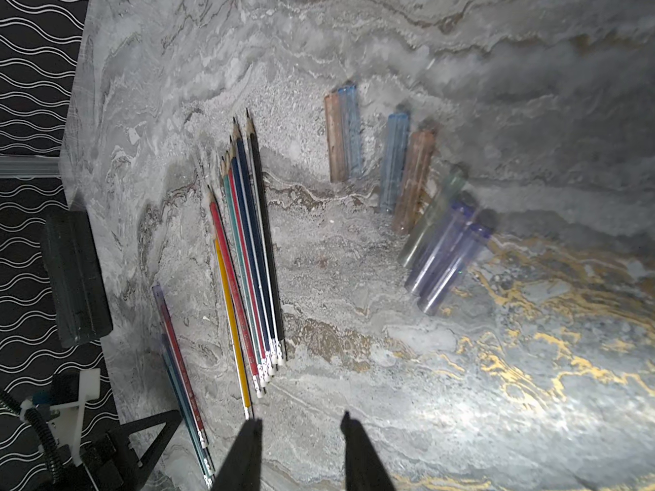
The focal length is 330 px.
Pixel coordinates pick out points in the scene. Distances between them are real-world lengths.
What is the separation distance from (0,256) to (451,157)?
93.0 centimetres

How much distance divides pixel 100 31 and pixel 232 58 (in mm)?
337

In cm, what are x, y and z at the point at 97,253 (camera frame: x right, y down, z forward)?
(-44.2, 1.4, 60.7)

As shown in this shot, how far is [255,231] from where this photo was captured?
260mm

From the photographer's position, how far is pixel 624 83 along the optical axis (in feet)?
0.39

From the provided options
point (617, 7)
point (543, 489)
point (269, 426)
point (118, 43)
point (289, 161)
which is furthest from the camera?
point (118, 43)

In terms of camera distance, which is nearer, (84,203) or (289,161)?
(289,161)

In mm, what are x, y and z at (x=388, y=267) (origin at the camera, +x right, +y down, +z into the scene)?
(34, 12, 189)

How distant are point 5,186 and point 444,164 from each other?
3.230 ft

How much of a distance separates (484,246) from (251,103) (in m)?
0.19

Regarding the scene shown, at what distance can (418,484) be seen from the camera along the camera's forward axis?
0.638 feet

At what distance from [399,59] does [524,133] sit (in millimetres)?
69

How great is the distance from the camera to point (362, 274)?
0.661 feet

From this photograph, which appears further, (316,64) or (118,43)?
(118,43)

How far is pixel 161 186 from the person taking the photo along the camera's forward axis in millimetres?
377

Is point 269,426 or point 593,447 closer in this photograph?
point 593,447

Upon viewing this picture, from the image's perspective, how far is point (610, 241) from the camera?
127 millimetres

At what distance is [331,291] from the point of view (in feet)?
0.72

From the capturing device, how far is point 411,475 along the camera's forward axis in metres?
0.20

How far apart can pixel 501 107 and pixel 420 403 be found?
14.4 cm

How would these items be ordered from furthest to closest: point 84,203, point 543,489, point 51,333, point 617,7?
1. point 51,333
2. point 84,203
3. point 543,489
4. point 617,7

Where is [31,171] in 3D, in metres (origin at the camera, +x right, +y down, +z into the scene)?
(-0.710, -0.166, 0.750)

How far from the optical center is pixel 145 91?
372 mm
